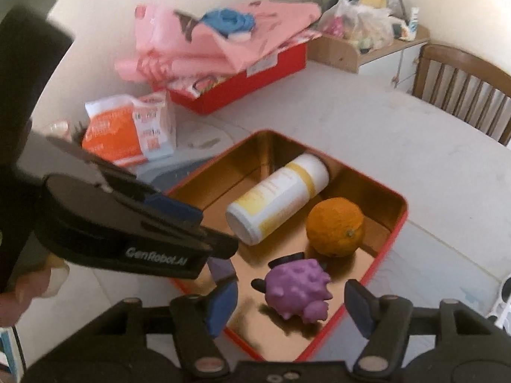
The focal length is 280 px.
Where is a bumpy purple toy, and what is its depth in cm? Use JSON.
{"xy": [298, 288], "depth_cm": 19.7}
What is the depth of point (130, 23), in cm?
40.0
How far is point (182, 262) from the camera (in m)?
0.125
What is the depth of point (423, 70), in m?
0.865
